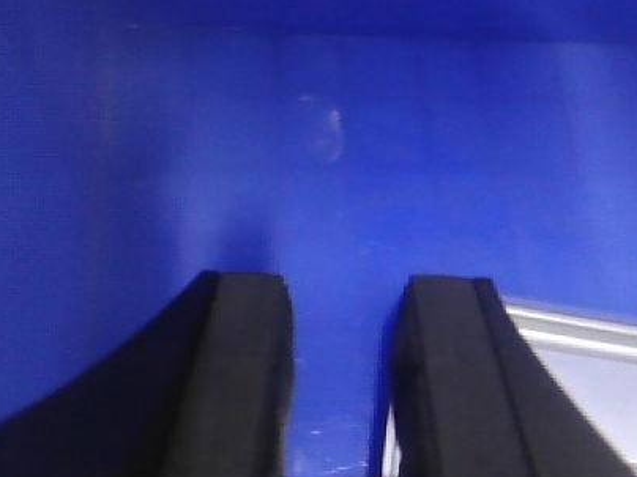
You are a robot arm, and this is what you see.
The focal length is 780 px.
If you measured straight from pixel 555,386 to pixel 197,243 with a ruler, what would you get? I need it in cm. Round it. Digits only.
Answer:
23
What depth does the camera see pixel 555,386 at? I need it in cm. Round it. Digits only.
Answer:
9
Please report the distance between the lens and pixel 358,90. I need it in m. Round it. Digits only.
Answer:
0.34
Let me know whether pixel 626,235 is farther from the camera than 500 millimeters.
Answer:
Nope.
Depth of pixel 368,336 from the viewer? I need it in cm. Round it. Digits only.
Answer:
30
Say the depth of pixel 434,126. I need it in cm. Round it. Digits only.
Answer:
34
